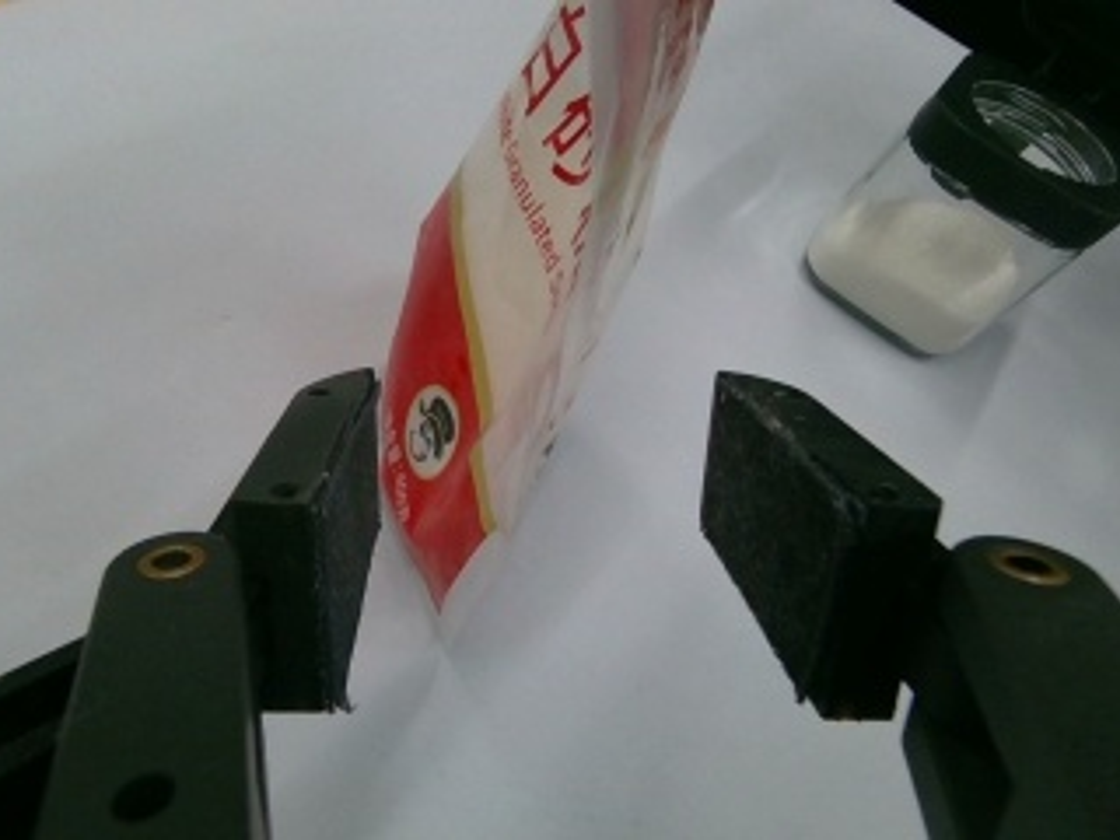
Could you work out how the jar at pixel (1002, 187) must move to reach the packet at pixel (533, 225), in terms of the camera's left/right, up/down and forward/back? Answer in cm. Count left and up and forward as positive.
Answer: [16.7, -4.6, -12.9]
Is the width of the jar larger than 4 cm? True or false?
Answer: True.
